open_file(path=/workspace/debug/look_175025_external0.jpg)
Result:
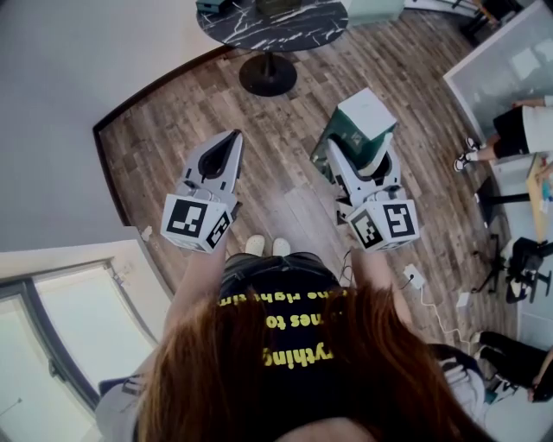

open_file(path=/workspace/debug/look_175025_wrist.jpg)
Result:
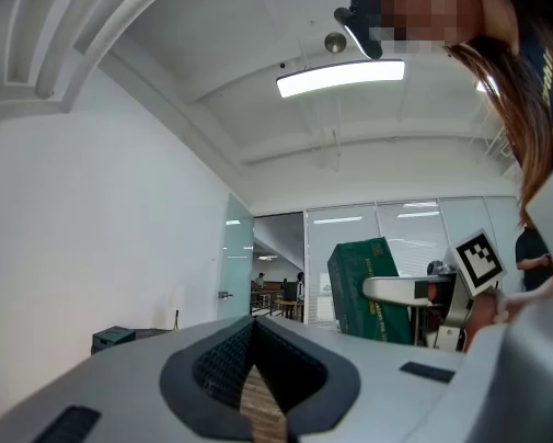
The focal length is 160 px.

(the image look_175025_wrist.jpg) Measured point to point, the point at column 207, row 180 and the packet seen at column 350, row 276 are 197 cm apart.
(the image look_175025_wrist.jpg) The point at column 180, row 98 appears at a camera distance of 157 cm.
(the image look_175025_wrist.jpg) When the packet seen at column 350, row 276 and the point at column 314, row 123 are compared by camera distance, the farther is the point at column 314, row 123.
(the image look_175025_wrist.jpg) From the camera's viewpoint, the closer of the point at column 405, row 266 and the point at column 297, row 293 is the point at column 405, row 266.
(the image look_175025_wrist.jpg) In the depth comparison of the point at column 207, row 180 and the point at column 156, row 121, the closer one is the point at column 156, row 121.
